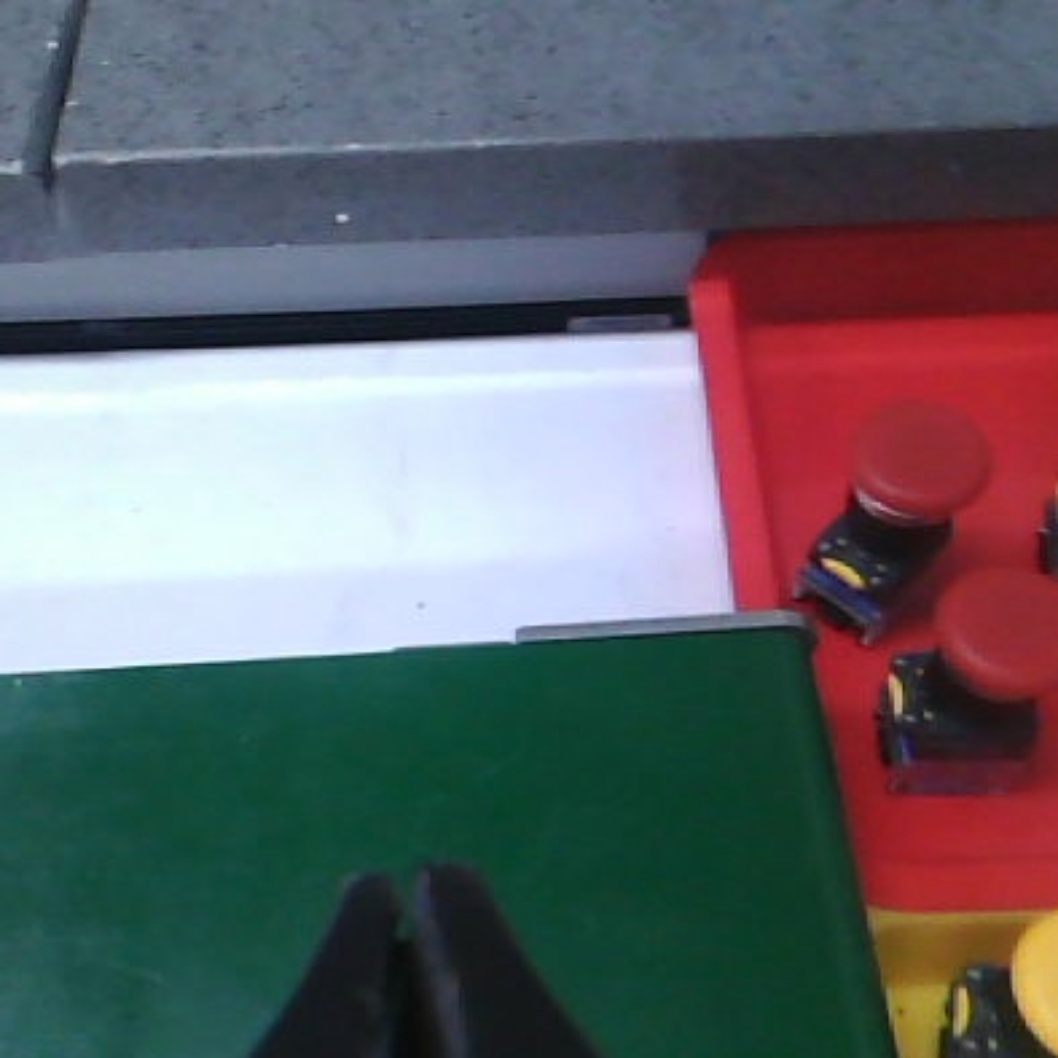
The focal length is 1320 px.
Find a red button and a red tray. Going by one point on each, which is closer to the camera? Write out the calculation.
Red button: pixel (1013, 632), depth ≈ 33.3 cm
Red tray: pixel (1027, 323), depth ≈ 48.3 cm
Comparison: 33.3 < 48.3
Closer: red button
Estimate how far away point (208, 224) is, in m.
0.444
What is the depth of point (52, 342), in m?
0.513
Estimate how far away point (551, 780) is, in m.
0.331
